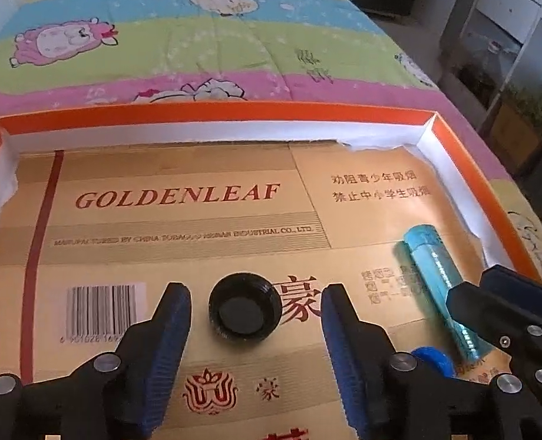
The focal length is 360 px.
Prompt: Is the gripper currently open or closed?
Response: The gripper is open, with a gap between its fingers.

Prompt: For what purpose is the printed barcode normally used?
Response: Scanning to identify a product.

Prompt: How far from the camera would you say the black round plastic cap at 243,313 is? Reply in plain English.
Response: Around 148 millimeters.

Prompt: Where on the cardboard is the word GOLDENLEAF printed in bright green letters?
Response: The letters are reddish-brown, not green.

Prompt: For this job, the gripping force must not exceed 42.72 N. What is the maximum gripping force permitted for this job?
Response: The maximum permitted gripping force is 42.72 N.

